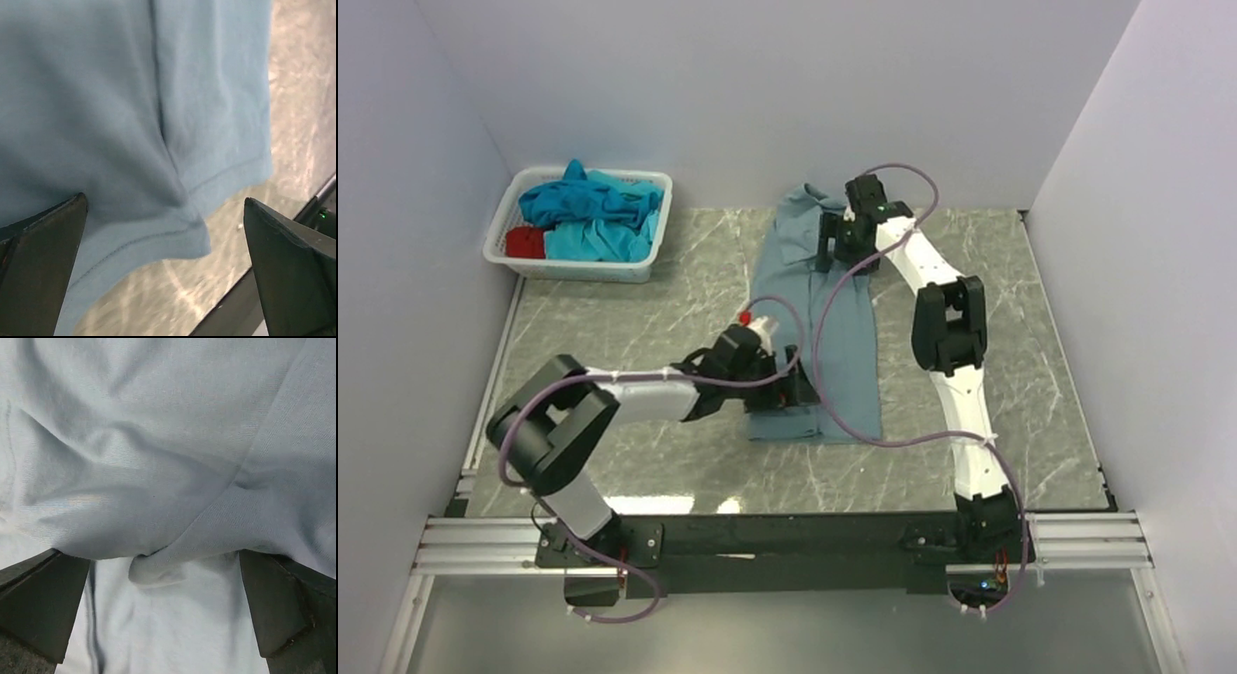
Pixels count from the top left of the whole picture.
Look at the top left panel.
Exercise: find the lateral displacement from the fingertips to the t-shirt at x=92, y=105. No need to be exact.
left by 4 centimeters

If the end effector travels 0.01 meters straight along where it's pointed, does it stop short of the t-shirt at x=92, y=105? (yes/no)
yes

